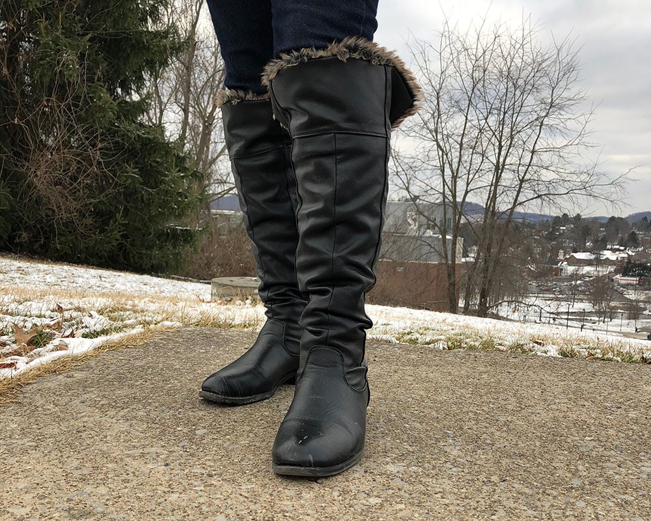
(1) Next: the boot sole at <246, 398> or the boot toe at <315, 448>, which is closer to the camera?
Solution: boot toe
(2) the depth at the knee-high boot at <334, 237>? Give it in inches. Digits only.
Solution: 40.8
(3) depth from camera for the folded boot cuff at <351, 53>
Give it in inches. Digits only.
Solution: 39.6
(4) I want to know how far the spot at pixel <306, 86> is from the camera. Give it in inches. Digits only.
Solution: 39.8
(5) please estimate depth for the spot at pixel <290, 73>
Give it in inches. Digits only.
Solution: 40.1
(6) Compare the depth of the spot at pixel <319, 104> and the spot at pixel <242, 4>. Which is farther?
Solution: spot at pixel <242, 4>
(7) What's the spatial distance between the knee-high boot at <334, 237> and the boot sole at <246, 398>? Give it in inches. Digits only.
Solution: 10.6
